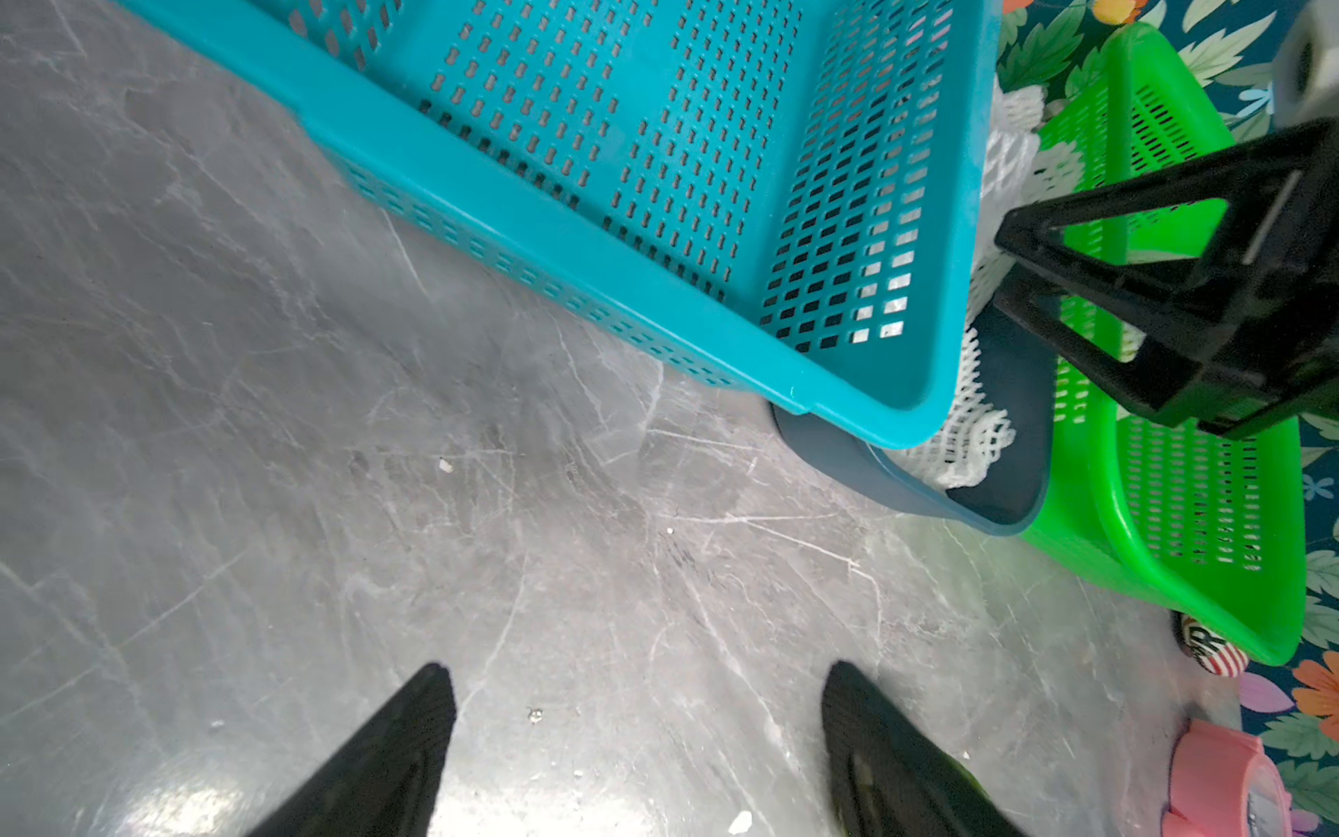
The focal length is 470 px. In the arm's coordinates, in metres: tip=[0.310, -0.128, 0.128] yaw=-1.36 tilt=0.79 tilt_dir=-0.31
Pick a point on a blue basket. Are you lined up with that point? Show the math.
Blue basket: pixel (713, 167)
Where the gripper would land if lowered straight down: (524, 603)
Offset right in the picture: about 0.093 m
Offset up in the picture: about 0.215 m
Picture right, in the arm's axes = (cos(yaw), sin(yaw)) = (cos(-1.36), sin(-1.36)) = (0.209, -0.978)
Picture up, in the arm's axes = (-sin(yaw), cos(yaw)) = (0.978, 0.209)
Move = offset right * picture right + offset up * picture up = 0.093 * (0.209, -0.978) + 0.215 * (0.978, 0.209) = (0.230, -0.046) m
Target = tip + move = (0.310, -0.128) + (0.230, -0.046) = (0.540, -0.174) m
Length of the move = sqrt(0.230^2 + (-0.046)^2) = 0.235 m
Lined up (within 0.02 m)? 0.235 >= 0.02, so no
